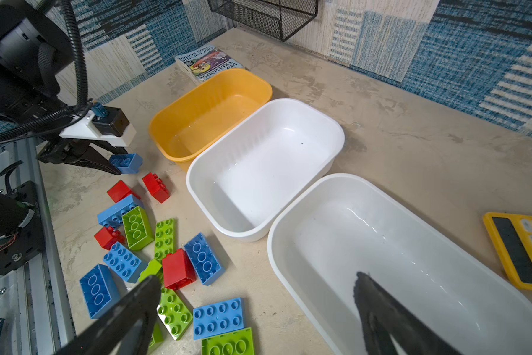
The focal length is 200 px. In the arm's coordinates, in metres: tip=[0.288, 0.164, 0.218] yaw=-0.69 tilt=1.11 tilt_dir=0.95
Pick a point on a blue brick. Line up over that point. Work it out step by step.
Blue brick: pixel (217, 318)
Spot straight below the gripper: (277, 315)
Gap right in the picture ≈ -0.074 m
Gap up in the picture ≈ -0.003 m
Picture right, in the arm's axes = (cos(yaw), sin(yaw)) = (cos(-0.69), sin(-0.69)) = (0.771, -0.637)
Picture up, in the arm's axes = (-sin(yaw), cos(yaw)) = (0.637, 0.771)
Move = gap right × picture right + gap up × picture up = -0.074 × (0.771, -0.637) + (-0.003) × (0.637, 0.771) = (-0.059, 0.045) m
New position = tip + move = (0.288, 0.164) + (-0.059, 0.045) = (0.229, 0.209) m
Length of the move = √((-0.059)² + 0.045²) = 0.074 m
Lined up already (within 0.02 m)? 0.074 ≥ 0.02, so no
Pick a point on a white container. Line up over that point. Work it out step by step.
White container: pixel (257, 168)
Spot straight below the gripper: (277, 315)
Gap right in the picture ≈ -0.023 m
Gap up in the picture ≈ 0.218 m
Picture right, in the arm's axes = (cos(yaw), sin(yaw)) = (cos(-0.69), sin(-0.69)) = (0.771, -0.637)
Picture up, in the arm's axes = (-sin(yaw), cos(yaw)) = (0.637, 0.771)
Move = gap right × picture right + gap up × picture up = -0.023 × (0.771, -0.637) + 0.218 × (0.637, 0.771) = (0.121, 0.183) m
New position = tip + move = (0.288, 0.164) + (0.121, 0.183) = (0.409, 0.347) m
Length of the move = √(0.121² + 0.183²) = 0.219 m
Lined up already (within 0.02 m)? 0.219 ≥ 0.02, so no
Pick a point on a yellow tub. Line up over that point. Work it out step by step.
Yellow tub: pixel (186, 127)
Spot straight below the gripper: (277, 315)
Gap right in the picture ≈ -0.188 m
Gap up in the picture ≈ 0.344 m
Picture right, in the arm's axes = (cos(yaw), sin(yaw)) = (cos(-0.69), sin(-0.69)) = (0.771, -0.637)
Picture up, in the arm's axes = (-sin(yaw), cos(yaw)) = (0.637, 0.771)
Move = gap right × picture right + gap up × picture up = -0.188 × (0.771, -0.637) + 0.344 × (0.637, 0.771) = (0.074, 0.385) m
New position = tip + move = (0.288, 0.164) + (0.074, 0.385) = (0.362, 0.549) m
Length of the move = √(0.074² + 0.385²) = 0.392 m
Lined up already (within 0.02 m)? 0.392 ≥ 0.02, so no
